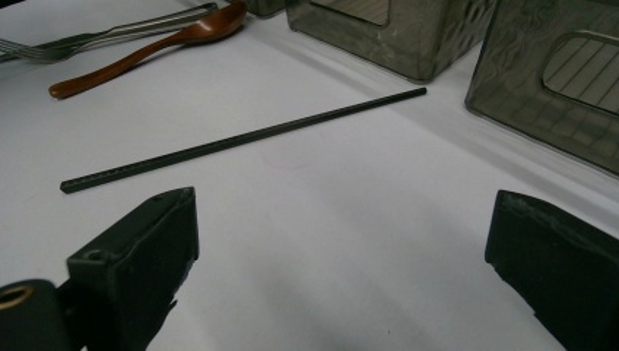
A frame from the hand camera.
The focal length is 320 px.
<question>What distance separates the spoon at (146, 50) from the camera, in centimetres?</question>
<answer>Around 28.0 centimetres.</answer>
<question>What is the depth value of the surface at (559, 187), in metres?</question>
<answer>Around 0.159 metres.</answer>
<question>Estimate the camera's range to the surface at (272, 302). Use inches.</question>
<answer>Around 5.5 inches.</answer>
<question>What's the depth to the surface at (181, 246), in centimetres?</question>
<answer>Around 7.7 centimetres.</answer>
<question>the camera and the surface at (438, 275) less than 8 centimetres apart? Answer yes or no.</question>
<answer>No.</answer>
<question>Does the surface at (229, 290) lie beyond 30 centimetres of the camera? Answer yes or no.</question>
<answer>No.</answer>
